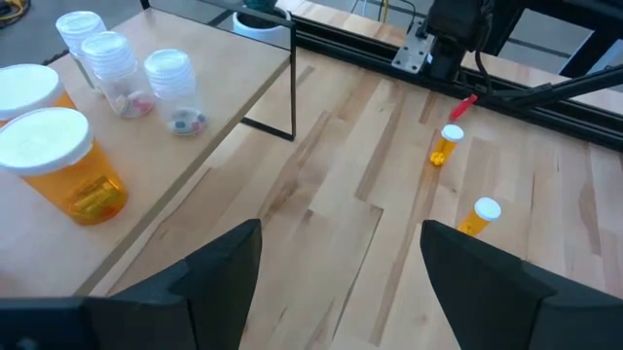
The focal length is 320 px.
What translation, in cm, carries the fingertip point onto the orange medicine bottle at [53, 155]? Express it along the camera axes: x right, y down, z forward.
-14.5, -3.1, 5.2

